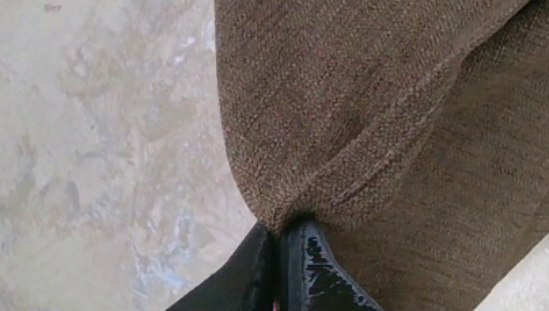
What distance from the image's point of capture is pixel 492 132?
0.581 ft

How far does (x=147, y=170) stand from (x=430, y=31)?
0.219 metres

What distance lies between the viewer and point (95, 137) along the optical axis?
1.146 ft

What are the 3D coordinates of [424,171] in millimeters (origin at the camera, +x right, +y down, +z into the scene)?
(46, 5, 174)

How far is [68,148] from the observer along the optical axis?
0.360 m

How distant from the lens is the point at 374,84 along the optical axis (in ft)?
0.500

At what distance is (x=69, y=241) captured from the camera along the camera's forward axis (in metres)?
0.376

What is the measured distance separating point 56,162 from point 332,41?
0.834 feet

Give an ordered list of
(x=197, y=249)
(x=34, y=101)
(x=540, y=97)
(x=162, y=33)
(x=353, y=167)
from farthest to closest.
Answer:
(x=34, y=101) → (x=197, y=249) → (x=162, y=33) → (x=540, y=97) → (x=353, y=167)

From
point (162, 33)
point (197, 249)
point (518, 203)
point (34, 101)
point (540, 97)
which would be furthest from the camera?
point (34, 101)

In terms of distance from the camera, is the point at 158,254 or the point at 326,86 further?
the point at 158,254

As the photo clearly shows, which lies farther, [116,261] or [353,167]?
[116,261]

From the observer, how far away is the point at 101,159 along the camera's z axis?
1.152ft

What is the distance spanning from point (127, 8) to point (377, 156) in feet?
0.727

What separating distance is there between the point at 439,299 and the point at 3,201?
303 mm

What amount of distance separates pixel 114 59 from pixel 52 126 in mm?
65

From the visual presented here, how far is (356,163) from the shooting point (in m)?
0.142

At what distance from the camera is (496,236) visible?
0.653ft

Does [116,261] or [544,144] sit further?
[116,261]

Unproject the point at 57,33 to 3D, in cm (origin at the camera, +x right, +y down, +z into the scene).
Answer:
(-12.5, -7.1, 34.5)

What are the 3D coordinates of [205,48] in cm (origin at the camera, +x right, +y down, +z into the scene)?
(-3.5, -5.6, 30.5)

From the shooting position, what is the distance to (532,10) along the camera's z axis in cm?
16.3
